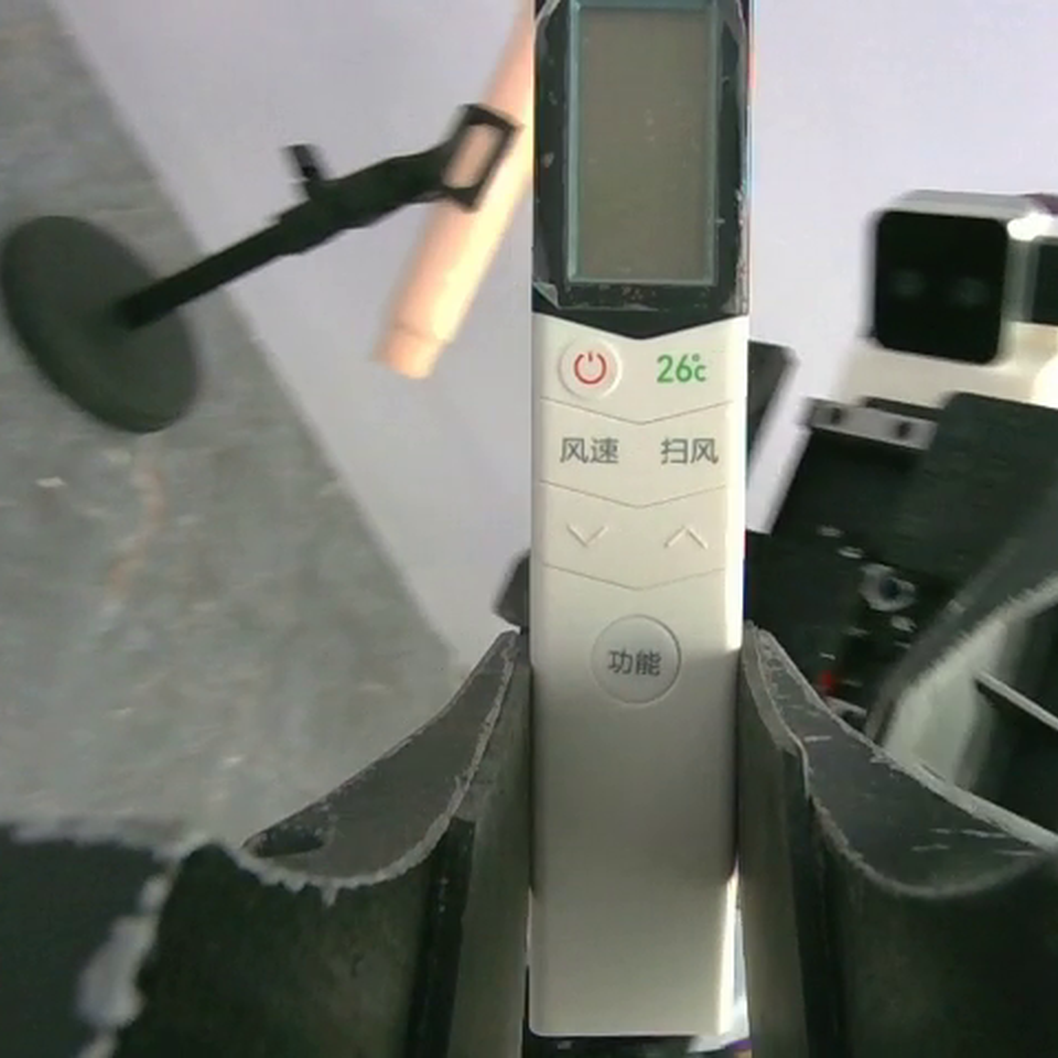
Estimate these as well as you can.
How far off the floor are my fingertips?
approximately 287 mm
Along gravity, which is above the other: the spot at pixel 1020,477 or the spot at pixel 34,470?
the spot at pixel 1020,477
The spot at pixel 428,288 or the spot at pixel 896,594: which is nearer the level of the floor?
the spot at pixel 428,288
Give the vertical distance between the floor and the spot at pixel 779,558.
approximately 302 mm
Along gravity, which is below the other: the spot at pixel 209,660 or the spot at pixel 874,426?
the spot at pixel 209,660
